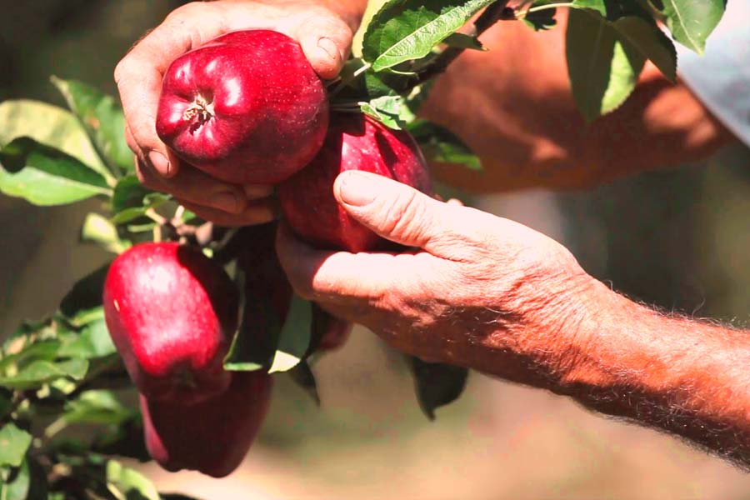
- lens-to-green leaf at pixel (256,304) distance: 73.9 cm
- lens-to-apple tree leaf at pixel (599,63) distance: 78.5 cm
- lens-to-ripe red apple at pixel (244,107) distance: 66.4 cm
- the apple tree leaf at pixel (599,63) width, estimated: 3.9 cm
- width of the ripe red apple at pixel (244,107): 7.4 cm
